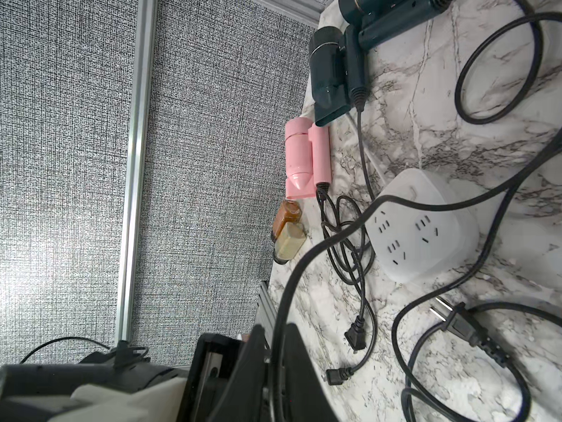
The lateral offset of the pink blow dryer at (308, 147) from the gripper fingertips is 2.5 in to the right.
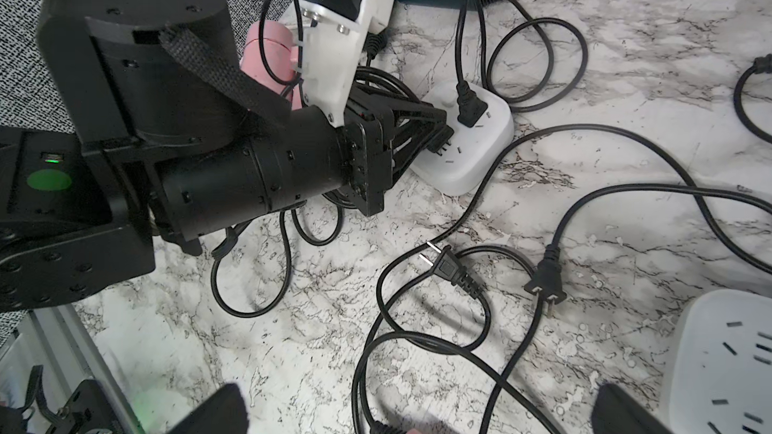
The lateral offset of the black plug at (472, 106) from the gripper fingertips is 1.7 in to the right.
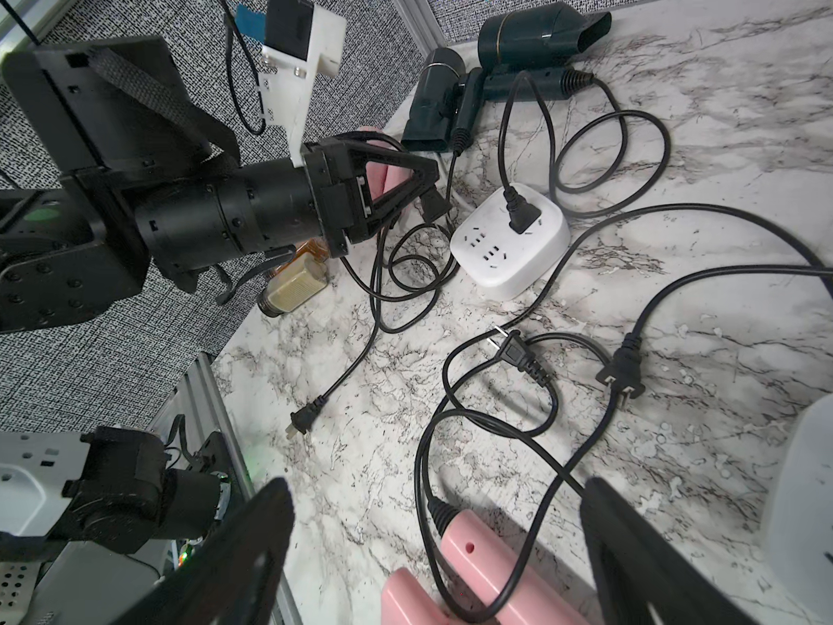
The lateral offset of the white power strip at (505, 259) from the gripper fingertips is 2.3 in to the right.
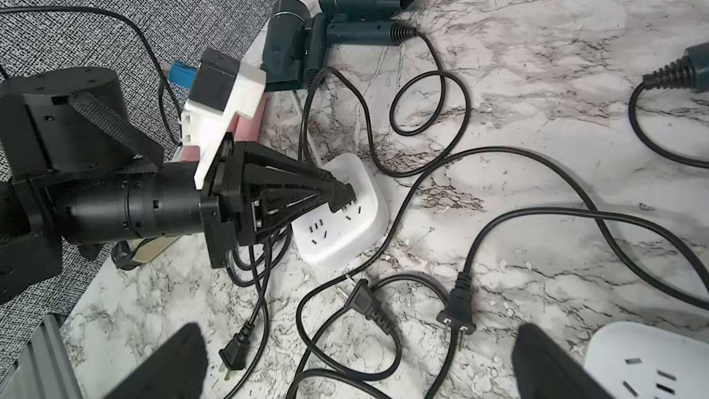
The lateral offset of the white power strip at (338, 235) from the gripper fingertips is 1.0 in to the left.
